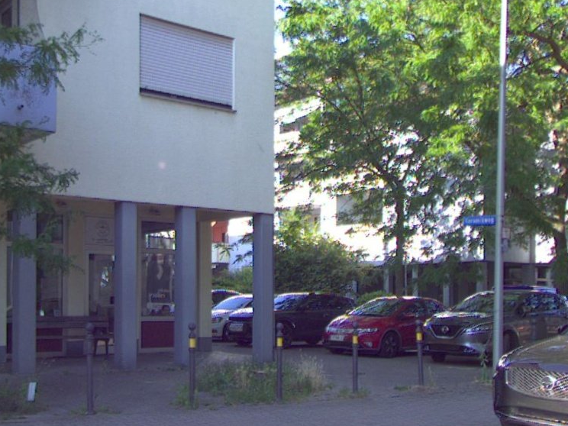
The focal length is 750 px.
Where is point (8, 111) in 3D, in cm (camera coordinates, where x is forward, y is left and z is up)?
(1053, 396, 141)

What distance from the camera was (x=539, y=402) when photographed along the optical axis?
28.2ft

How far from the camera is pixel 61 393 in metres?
10.1

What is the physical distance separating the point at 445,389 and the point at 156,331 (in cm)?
628

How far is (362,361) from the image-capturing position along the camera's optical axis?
52.2 feet

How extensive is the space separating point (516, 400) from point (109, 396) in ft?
16.8

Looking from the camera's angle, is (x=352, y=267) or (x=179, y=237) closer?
(x=179, y=237)

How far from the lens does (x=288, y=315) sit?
2050 centimetres

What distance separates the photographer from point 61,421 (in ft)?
27.4

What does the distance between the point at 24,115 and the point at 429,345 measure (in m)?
10.3

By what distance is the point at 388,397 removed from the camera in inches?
447

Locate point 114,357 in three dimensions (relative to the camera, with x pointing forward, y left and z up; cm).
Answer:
(1274, 297, -242)

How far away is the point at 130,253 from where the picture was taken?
604 inches

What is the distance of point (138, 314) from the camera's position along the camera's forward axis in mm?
15544

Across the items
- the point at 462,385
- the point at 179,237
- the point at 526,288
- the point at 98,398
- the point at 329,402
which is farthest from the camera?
the point at 526,288

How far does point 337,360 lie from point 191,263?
375cm

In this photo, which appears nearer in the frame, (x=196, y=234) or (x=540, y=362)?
(x=540, y=362)

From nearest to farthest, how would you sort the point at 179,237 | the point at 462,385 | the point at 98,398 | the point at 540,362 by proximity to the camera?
the point at 540,362
the point at 98,398
the point at 462,385
the point at 179,237

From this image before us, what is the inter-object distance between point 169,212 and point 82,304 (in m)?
2.64

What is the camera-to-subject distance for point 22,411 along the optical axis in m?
8.43

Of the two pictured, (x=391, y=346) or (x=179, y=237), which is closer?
(x=179, y=237)

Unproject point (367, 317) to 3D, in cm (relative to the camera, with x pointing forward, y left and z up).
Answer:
(1839, -193, -243)

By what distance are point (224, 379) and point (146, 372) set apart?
3246mm
